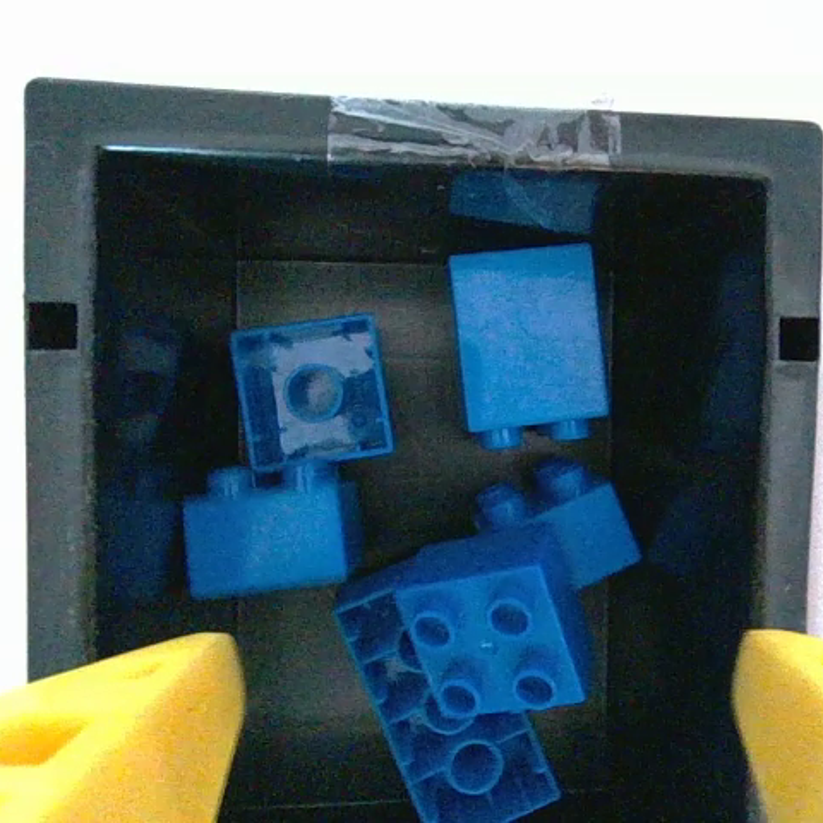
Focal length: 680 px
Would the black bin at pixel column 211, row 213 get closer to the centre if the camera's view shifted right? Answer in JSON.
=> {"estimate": "no"}
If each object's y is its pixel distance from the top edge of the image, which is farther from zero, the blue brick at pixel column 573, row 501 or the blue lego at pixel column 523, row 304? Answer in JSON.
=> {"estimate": "the blue brick"}
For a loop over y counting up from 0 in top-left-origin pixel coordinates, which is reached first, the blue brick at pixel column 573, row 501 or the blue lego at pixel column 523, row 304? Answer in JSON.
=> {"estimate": "the blue lego"}
